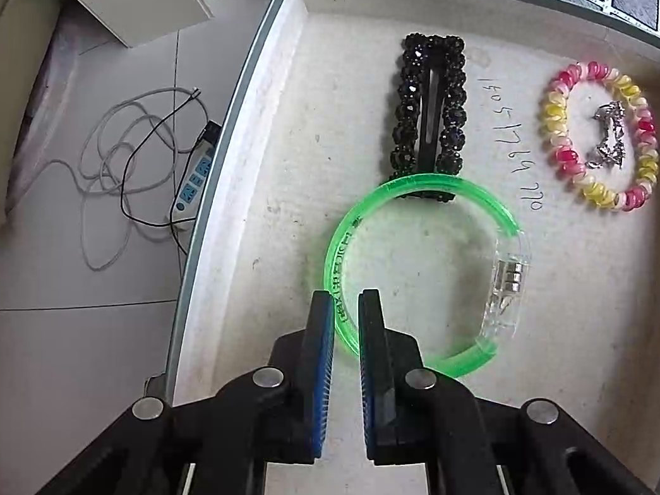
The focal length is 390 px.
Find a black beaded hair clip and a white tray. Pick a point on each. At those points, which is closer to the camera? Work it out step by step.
Black beaded hair clip: at (430, 111), depth: about 16.0 cm
White tray: at (619, 307), depth: about 14.0 cm
Comparison: 14.0 < 16.0
Closer to the camera: white tray
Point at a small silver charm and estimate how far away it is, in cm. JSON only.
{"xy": [609, 154], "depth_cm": 15.0}
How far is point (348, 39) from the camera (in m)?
0.181
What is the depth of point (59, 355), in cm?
76.0
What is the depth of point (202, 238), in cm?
13.8
